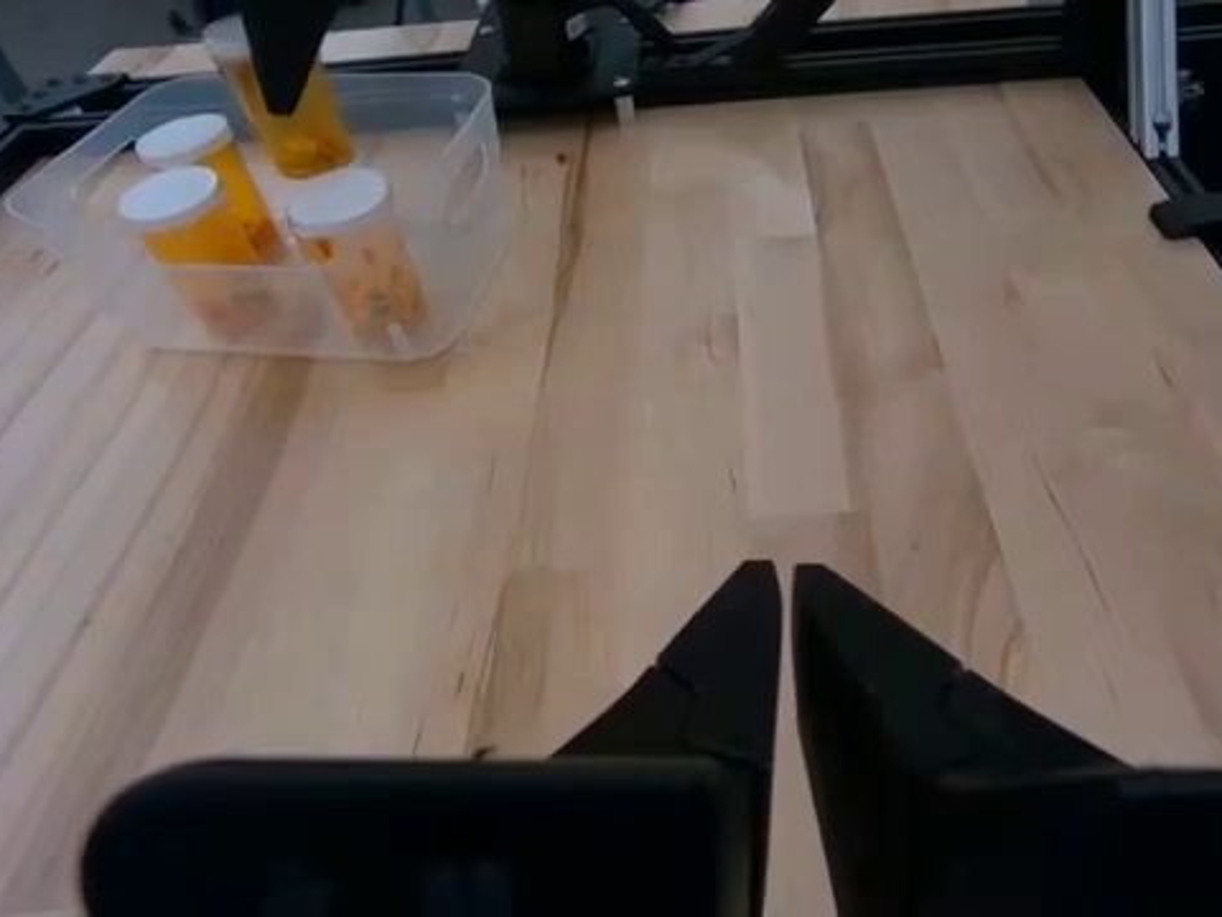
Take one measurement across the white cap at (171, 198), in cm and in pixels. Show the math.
Actual size ≈ 4.6 cm
Edge pixels: (118, 212), (219, 187)
Size in pixels = √((219 - 118)² + (212 - 187)²) = 104 px
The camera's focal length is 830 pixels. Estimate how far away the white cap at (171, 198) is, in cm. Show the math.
Distance from the camera = focal length · actual size / size in pixels = 830 · 4.6 / 104 = 36.7 cm
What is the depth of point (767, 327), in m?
0.410
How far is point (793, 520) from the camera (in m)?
0.329
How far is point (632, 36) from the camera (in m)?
0.583
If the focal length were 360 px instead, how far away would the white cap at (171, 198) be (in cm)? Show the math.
Distance from the camera = focal length · actual size / size in pixels = 360 · 4.6 / 104 = 15.9 cm
